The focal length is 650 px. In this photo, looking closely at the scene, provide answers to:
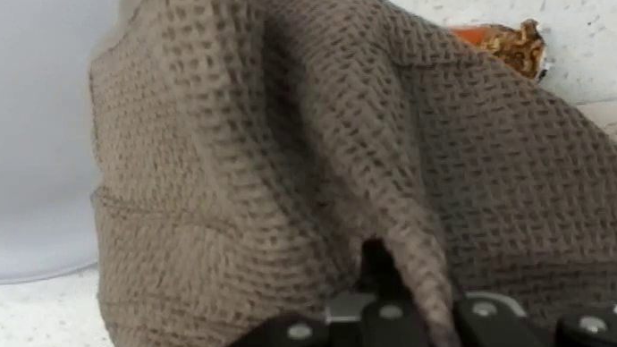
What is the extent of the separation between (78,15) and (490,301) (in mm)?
231

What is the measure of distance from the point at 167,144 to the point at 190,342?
0.162 ft

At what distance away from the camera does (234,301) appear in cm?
15.4

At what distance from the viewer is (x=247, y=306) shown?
0.503 feet

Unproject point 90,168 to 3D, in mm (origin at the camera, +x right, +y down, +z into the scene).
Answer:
(-108, -2, 318)

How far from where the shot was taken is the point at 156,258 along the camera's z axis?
0.544ft

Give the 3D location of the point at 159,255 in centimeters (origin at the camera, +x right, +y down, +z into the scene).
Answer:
(-3.8, 2.1, 16.5)

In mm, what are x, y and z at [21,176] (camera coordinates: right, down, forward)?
(-143, 2, 320)

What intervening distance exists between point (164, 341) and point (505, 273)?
0.088m

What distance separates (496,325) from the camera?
0.389 ft

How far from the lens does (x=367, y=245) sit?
0.491ft

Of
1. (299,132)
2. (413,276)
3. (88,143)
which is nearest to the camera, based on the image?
(413,276)

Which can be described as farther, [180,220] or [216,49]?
[180,220]

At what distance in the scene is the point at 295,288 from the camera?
149 millimetres

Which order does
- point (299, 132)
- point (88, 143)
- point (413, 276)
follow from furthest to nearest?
point (88, 143)
point (299, 132)
point (413, 276)

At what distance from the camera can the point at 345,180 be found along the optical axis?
0.148 meters

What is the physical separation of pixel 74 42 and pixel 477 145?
0.198 metres

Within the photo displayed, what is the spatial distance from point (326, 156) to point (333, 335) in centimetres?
4.6

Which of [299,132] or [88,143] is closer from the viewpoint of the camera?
[299,132]

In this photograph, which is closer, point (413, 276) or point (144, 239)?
point (413, 276)

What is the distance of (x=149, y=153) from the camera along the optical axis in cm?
16.3

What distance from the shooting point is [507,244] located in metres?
0.166

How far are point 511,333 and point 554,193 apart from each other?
0.066 meters
